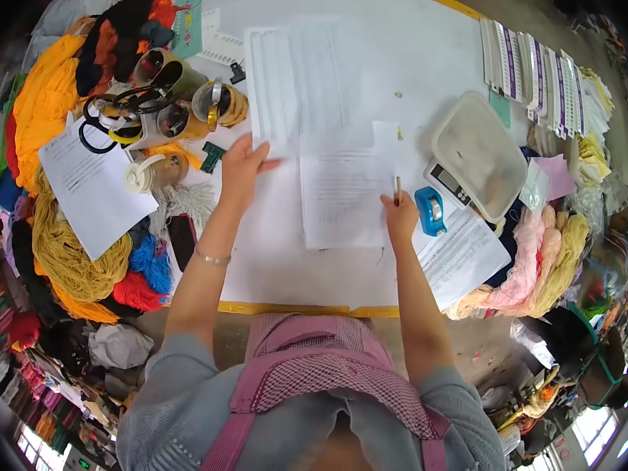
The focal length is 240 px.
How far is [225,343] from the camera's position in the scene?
1742mm

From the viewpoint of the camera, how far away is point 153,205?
457 mm

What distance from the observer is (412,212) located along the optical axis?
0.491 metres

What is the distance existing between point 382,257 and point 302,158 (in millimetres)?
321

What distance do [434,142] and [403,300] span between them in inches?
12.52

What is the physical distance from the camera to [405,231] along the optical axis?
0.481 m

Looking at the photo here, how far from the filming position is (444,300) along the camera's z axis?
64.4 cm

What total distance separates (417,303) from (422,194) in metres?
0.258

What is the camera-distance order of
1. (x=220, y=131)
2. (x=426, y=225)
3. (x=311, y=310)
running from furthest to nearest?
(x=311, y=310) > (x=426, y=225) > (x=220, y=131)

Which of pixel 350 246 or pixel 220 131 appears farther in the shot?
pixel 350 246

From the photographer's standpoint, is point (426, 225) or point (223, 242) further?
point (426, 225)

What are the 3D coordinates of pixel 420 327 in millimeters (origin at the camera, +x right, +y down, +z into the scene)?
(190, 163, 377)

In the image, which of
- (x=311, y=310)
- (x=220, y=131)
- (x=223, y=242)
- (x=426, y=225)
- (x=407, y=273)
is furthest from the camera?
(x=311, y=310)

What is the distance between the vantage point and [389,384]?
23.0 cm

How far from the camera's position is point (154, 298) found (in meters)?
0.546

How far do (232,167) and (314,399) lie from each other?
328 mm

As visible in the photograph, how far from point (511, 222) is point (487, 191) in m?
0.131

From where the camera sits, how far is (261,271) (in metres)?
0.616

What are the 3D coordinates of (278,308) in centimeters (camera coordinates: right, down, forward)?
(-10.2, 20.7, 65.7)

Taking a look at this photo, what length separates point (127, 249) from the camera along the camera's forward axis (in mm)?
429

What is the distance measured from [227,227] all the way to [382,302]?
498 mm

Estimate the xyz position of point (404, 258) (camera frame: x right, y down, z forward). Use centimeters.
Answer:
(18.2, 4.4, 45.8)

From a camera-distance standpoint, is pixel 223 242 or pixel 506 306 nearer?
pixel 223 242
